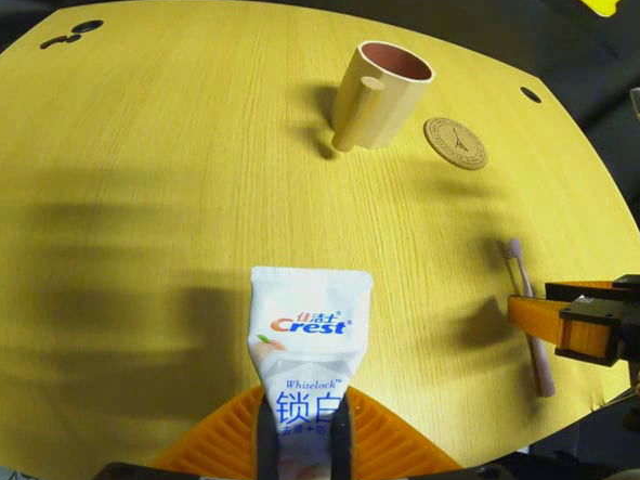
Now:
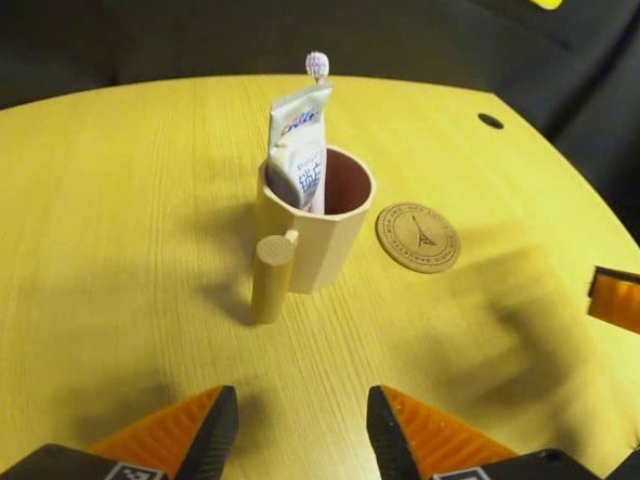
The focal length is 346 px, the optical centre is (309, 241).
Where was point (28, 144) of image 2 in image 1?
[135, 27]
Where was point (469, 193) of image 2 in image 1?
[499, 133]
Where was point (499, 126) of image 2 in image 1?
[537, 100]
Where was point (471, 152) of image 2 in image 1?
[509, 110]
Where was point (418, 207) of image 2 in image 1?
[458, 125]
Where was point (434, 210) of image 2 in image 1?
[471, 131]
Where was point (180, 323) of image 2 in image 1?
[265, 151]
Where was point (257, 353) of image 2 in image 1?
[324, 177]
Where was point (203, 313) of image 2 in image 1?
[285, 149]
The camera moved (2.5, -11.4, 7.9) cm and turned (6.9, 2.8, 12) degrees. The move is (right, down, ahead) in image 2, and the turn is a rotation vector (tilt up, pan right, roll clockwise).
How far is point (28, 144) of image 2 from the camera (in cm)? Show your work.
Match in image 1: (135, 27)
Lens distortion: too large to triangulate
Estimated depth ≈ 32.8 cm
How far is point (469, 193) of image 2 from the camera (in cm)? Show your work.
Match in image 1: (499, 133)
Lens distortion: too large to triangulate
Estimated depth ≈ 39.7 cm
